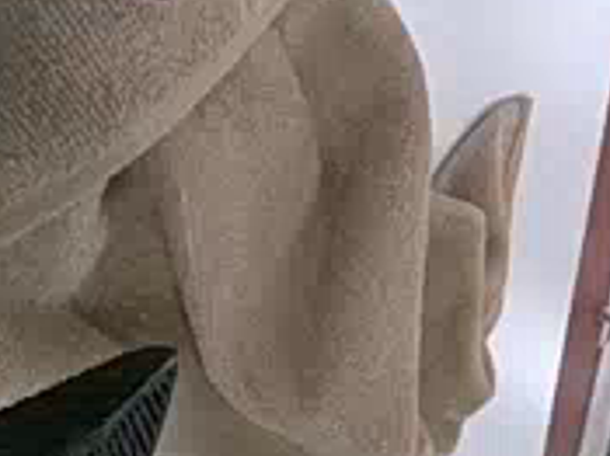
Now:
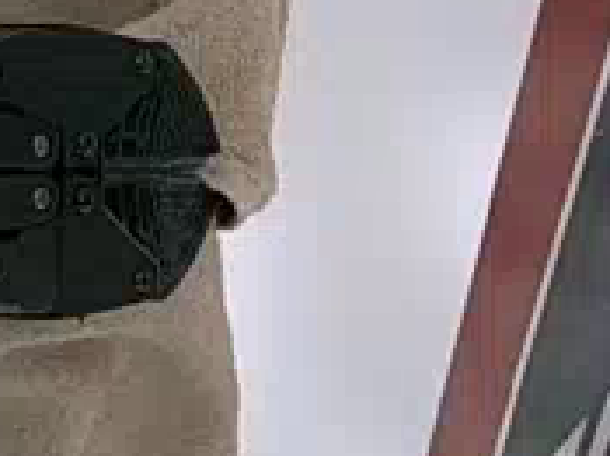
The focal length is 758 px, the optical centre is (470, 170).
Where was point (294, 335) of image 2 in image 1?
[455, 98]
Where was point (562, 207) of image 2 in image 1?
out of view
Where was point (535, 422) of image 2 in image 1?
out of view
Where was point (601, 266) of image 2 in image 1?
out of view
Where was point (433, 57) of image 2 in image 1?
out of view
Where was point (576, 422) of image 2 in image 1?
out of view
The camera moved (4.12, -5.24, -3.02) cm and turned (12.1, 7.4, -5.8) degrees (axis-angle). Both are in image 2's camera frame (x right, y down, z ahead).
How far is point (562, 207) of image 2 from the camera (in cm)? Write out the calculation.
Match in image 1: out of view, so can't triangulate
Depth ≈ 327.0 cm
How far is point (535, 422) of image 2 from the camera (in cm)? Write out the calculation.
Match in image 1: out of view, so can't triangulate
Depth ≈ 403.2 cm
